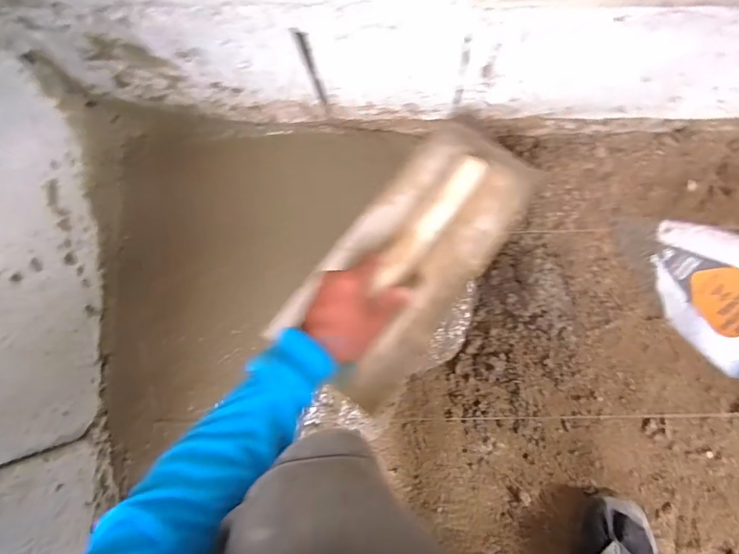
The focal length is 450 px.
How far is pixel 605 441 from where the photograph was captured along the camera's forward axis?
57.8 centimetres

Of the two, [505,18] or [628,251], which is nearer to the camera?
[505,18]

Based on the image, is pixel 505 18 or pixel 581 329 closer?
pixel 505 18

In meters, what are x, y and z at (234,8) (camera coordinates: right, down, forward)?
(-0.118, -0.237, 0.403)

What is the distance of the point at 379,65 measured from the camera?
1.590 ft

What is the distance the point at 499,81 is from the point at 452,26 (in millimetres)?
111

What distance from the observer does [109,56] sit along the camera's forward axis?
483 mm

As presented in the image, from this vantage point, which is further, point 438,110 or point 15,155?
point 438,110

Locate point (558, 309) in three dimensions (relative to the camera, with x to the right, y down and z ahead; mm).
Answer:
(255, 44, 589)

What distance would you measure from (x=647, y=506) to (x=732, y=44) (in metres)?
0.55

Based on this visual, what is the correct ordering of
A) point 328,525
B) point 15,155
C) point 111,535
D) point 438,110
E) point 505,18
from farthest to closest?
point 438,110
point 15,155
point 505,18
point 111,535
point 328,525

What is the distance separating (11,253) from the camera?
0.46 meters

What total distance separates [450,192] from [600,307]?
0.28 m

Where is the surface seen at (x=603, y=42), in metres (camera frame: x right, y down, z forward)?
(0.229, -0.229, 0.425)

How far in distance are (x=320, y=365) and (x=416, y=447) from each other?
0.941ft

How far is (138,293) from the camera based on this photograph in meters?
0.62

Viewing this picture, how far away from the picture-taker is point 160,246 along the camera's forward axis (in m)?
0.62

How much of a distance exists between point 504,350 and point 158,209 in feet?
1.66

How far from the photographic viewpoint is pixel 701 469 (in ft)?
1.85

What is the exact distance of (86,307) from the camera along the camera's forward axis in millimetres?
567

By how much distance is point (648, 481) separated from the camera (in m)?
0.57

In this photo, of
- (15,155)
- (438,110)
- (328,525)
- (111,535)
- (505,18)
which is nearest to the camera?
(328,525)

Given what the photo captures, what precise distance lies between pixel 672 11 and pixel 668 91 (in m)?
0.16
